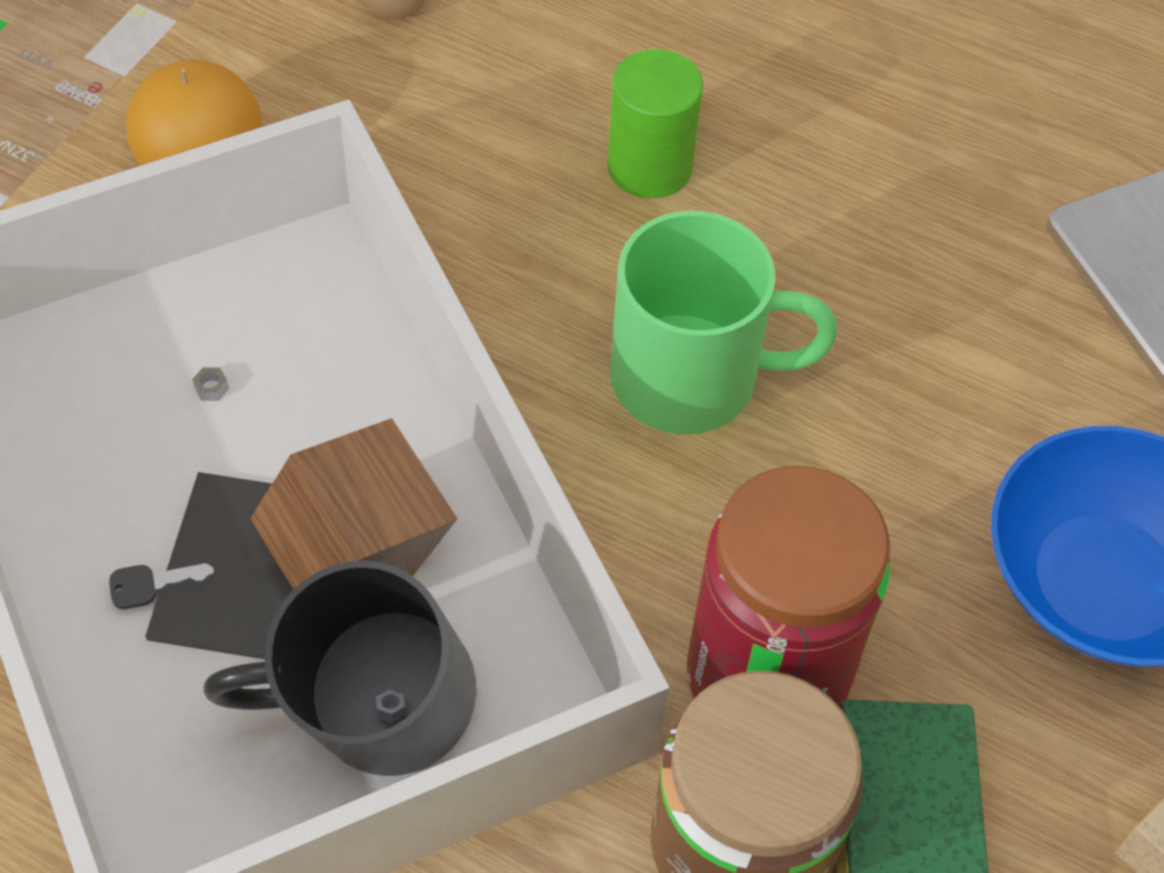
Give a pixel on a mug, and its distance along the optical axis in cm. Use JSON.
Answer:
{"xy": [357, 660], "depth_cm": 87.8}

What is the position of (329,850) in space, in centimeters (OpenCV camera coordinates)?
(-10.8, 17.6, 78.8)

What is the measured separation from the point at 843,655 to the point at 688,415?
197 millimetres

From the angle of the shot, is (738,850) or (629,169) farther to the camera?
(629,169)

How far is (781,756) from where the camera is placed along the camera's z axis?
769mm

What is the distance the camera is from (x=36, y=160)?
205.3 centimetres

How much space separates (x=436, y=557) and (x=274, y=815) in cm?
15.3

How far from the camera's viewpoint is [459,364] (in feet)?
3.065

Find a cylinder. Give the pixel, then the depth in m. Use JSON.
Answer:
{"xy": [654, 122], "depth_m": 1.008}

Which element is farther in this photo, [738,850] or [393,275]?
[393,275]

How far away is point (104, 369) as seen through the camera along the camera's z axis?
0.982m

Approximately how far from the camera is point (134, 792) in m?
0.855

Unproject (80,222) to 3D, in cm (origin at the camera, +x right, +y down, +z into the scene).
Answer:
(-26.2, -11.2, 96.6)

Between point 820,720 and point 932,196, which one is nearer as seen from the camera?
point 820,720

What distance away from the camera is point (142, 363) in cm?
98.5

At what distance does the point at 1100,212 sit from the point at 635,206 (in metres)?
0.264

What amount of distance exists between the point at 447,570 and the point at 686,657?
126 millimetres

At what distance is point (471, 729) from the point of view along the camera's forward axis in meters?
0.878

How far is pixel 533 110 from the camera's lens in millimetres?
1096
